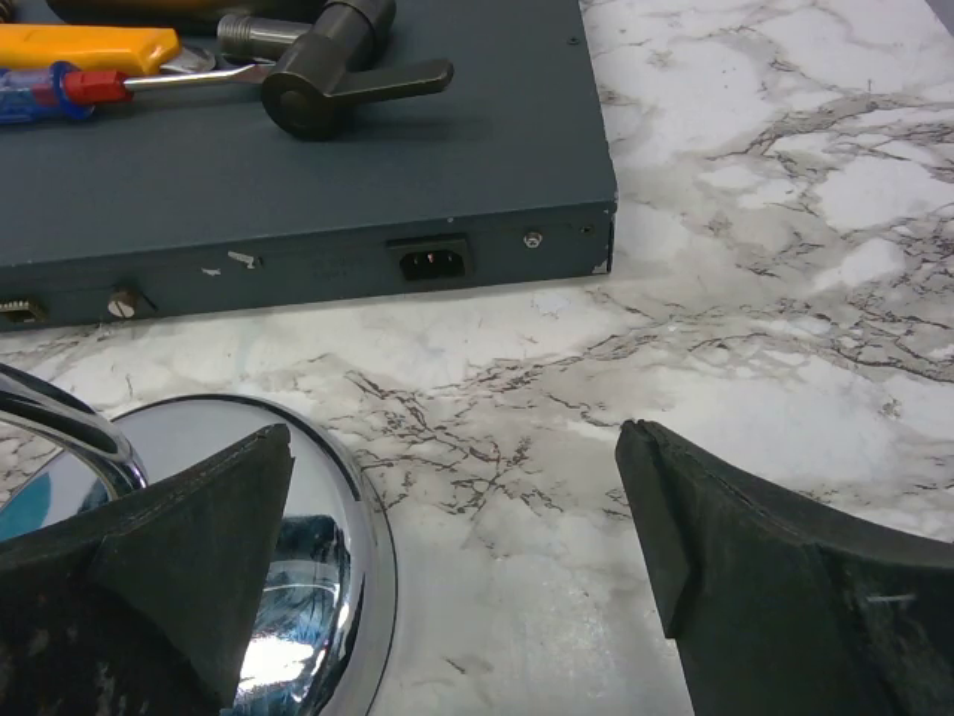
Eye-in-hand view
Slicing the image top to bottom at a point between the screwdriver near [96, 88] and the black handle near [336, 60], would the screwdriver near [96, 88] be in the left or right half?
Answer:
left
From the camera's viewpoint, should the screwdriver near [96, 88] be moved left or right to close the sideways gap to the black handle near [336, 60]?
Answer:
right
